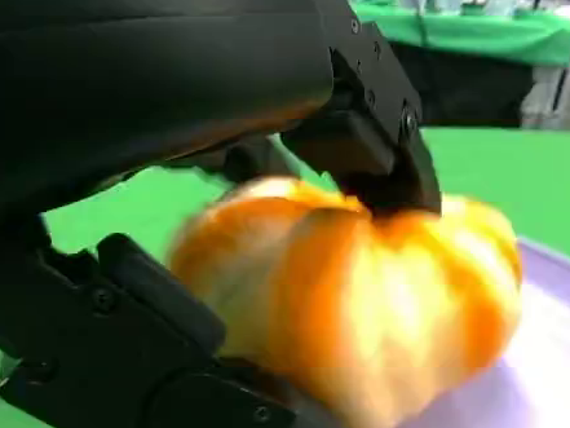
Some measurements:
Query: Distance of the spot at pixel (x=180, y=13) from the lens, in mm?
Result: 68 mm
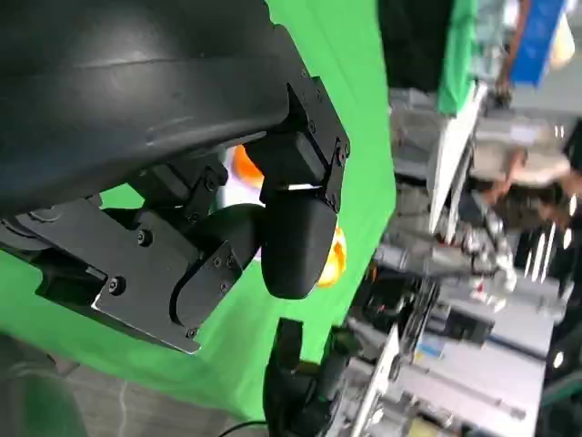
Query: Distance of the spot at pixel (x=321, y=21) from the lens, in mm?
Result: 425 mm
